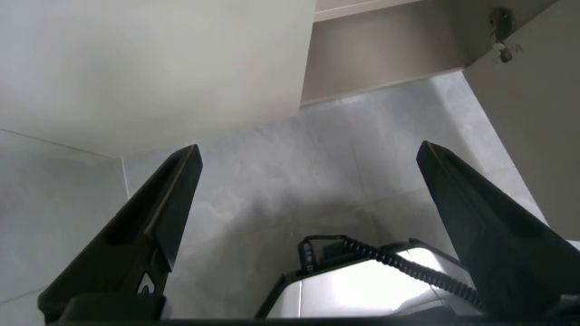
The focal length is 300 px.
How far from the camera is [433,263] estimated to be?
1.597ft

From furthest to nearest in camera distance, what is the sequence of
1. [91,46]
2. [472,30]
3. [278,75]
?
1. [472,30]
2. [278,75]
3. [91,46]

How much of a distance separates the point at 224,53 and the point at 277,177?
43.2cm

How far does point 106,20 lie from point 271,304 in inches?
17.61

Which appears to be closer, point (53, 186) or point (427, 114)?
point (53, 186)

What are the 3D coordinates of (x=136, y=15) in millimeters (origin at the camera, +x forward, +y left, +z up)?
(254, 133, 132)

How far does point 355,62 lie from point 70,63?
55.4cm

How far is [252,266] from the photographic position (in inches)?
28.34

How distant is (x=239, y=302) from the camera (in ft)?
2.32

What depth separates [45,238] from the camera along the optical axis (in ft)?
1.57

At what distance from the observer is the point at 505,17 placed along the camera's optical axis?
54.4cm

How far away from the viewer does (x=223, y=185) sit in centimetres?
73.8

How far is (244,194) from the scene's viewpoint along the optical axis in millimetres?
738

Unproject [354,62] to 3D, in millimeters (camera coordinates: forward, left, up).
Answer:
(679, -151, 244)

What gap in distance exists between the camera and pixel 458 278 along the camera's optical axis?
0.48 m

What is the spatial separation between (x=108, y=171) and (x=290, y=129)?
43.7cm

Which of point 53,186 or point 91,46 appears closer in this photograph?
point 91,46

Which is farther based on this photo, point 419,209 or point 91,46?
point 419,209

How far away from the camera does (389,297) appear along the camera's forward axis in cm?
48.6

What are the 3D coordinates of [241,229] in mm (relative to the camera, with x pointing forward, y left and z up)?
(729, 118, -153)

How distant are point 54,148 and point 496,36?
2.720ft

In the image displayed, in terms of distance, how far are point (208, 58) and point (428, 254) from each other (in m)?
0.45

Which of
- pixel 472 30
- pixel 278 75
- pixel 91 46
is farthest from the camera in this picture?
pixel 472 30
